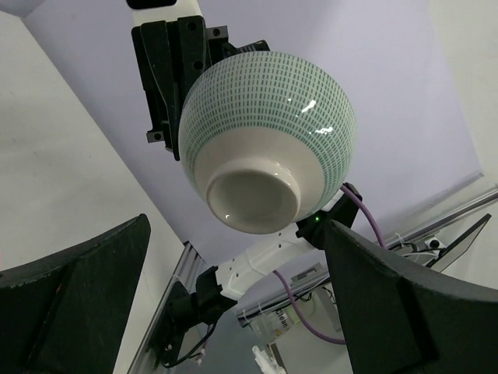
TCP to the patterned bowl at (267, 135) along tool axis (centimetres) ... 3.2
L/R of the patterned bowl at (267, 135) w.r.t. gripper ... right
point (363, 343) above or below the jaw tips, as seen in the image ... below
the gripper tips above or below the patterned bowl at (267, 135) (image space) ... below
